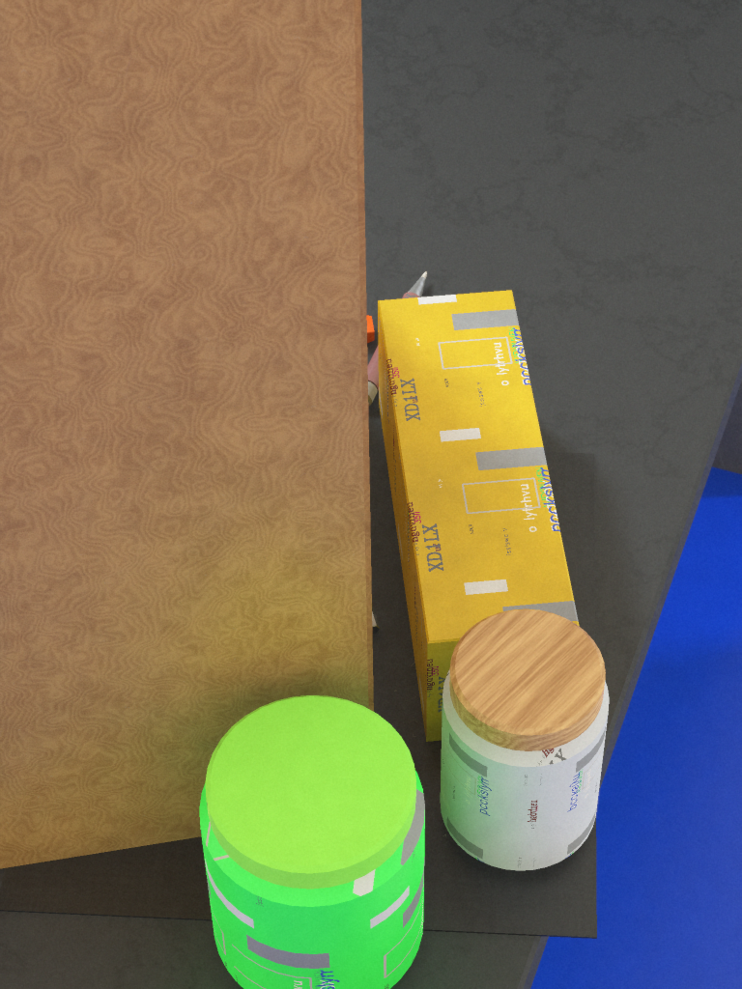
the spot at pixel (x=258, y=503) depth value: 32.0 inches
camera range to the jar at (x=523, y=739): 34.7 inches
the spot at pixel (x=728, y=74) minus the spot at pixel (x=266, y=416) depth: 20.3 inches
extra camera distance the spot at pixel (x=436, y=387) compared to the spot at pixel (x=472, y=756): 5.4 inches
measured depth of the box at (x=465, y=475): 39.5 inches
the spot at pixel (x=258, y=503)–the spot at pixel (x=483, y=364) distance: 10.2 inches
the spot at pixel (x=483, y=364) vs the spot at pixel (x=346, y=711) nearer camera: The spot at pixel (x=346, y=711)
